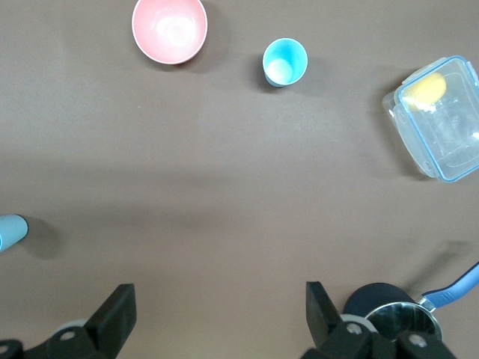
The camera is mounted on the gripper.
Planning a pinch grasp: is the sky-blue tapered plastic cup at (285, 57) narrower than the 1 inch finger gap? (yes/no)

no

